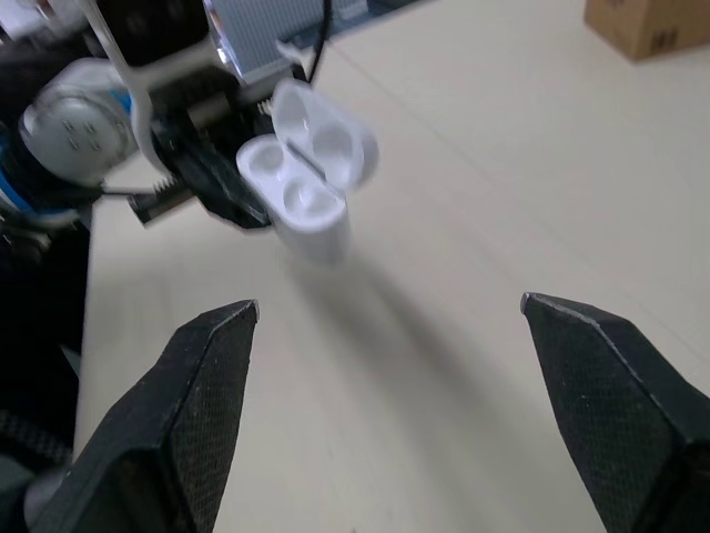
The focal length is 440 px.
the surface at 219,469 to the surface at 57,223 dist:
34.4 cm
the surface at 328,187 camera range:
13.9 cm
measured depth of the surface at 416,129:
46.4 cm
